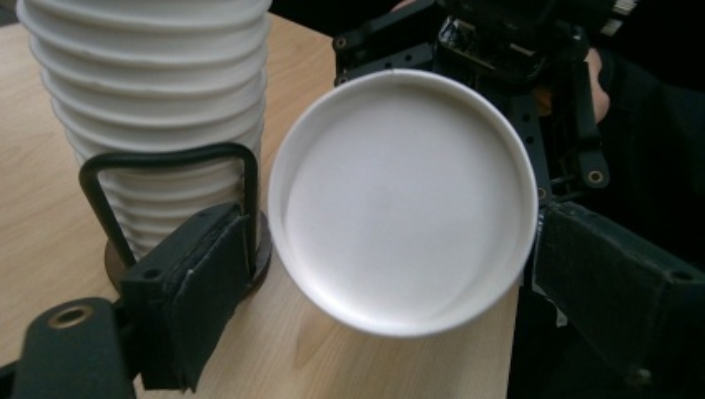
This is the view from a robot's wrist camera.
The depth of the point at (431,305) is 5 inches.
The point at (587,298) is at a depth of 3 inches.
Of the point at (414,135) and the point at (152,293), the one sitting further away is the point at (414,135).
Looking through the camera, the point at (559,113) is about 6 inches away.
